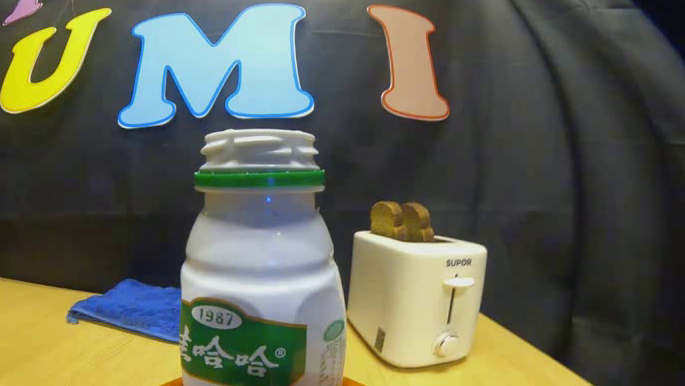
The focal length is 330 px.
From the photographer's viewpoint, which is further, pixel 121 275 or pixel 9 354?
pixel 121 275

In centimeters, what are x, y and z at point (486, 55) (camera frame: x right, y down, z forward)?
(36.1, -37.3, 63.8)

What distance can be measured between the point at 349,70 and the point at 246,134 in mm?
536

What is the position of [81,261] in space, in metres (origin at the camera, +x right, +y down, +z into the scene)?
(-0.501, 0.136, 0.455)

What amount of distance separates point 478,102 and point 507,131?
0.089m

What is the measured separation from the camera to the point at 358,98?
0.564 metres

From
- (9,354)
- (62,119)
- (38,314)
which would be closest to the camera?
(9,354)

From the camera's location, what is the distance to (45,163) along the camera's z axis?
439 millimetres

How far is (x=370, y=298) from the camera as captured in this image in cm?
40.3

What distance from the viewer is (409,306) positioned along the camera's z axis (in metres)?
0.323

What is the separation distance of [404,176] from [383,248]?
0.236 metres

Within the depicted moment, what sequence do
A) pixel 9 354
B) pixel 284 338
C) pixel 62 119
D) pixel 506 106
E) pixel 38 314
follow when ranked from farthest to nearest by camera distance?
1. pixel 506 106
2. pixel 62 119
3. pixel 38 314
4. pixel 9 354
5. pixel 284 338

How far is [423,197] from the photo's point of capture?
584mm

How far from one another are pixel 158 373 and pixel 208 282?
30.0cm

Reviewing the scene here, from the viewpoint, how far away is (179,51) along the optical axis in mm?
501

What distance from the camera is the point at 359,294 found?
44.4 cm

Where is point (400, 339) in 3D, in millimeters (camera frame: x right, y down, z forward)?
(74, 180, 323)

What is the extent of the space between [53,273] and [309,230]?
0.693 metres

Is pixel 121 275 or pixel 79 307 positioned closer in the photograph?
pixel 79 307

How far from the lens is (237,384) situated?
7.4 centimetres

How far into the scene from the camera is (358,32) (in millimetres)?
579

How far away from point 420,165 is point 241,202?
21.05 inches

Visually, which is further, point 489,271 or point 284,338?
point 489,271
